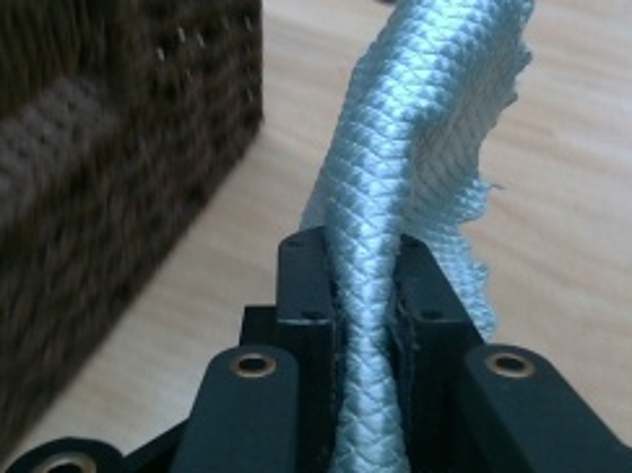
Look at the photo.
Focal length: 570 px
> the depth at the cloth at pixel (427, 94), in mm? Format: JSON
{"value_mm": 100}
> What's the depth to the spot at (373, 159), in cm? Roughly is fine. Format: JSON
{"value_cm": 10}
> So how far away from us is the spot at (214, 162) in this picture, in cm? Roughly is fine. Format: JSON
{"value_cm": 23}
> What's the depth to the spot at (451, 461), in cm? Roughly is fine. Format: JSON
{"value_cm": 8}
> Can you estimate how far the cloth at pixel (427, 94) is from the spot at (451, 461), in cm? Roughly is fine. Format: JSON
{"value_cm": 6}
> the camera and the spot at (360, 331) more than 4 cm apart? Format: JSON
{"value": true}
